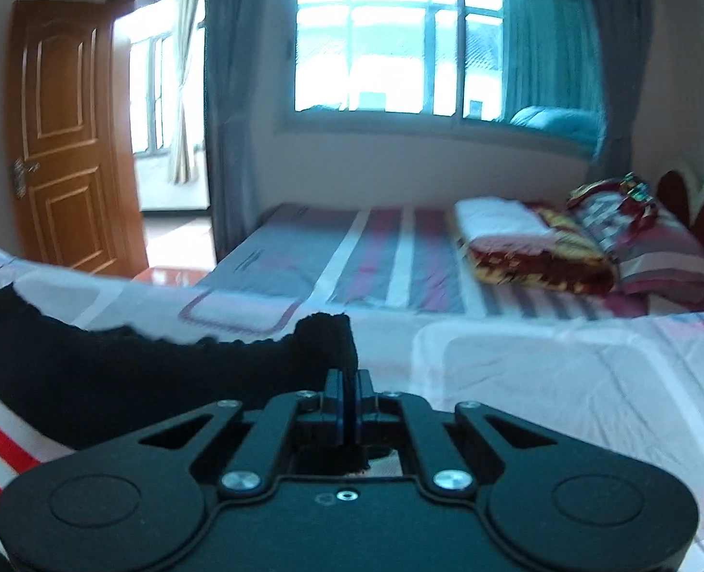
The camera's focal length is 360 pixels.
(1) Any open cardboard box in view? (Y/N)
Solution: N.
